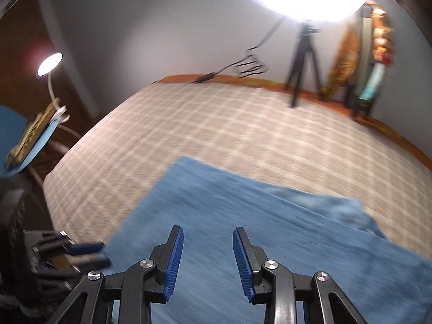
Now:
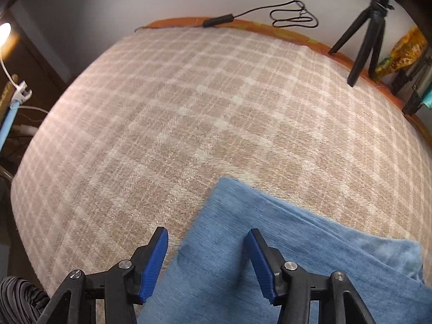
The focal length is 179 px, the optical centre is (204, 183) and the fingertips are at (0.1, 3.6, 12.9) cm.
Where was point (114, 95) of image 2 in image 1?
[134, 125]
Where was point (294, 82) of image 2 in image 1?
[240, 112]
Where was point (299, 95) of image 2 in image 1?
[240, 119]
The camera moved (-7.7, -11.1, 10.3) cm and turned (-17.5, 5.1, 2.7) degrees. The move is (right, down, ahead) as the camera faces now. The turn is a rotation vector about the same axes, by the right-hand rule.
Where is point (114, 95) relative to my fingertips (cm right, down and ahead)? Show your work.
Same point in image 1: (134, 125)
Lens distortion: too large to triangulate
Depth by eye ≈ 21.9 cm
Right of the camera ≈ -13.4 cm
Down from the camera ≈ -13.1 cm
From the fingertips = (right, down, depth) − fingertips = (-13.4, -13.1, 21.9) − (0.1, 3.6, 12.9) = (-13.5, -16.7, 9.0) cm
Between the fingers? no
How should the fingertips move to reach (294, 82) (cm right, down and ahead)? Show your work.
Same point in image 1: (240, 112)
Lens distortion: too large to triangulate
Depth by eye ≈ 17.8 cm
Right of the camera ≈ 11.3 cm
Down from the camera ≈ -12.6 cm
From the fingertips = (right, down, depth) − fingertips = (11.3, -12.6, 17.8) − (0.1, 3.6, 12.9) = (11.2, -16.2, 4.9) cm
Between the fingers? no
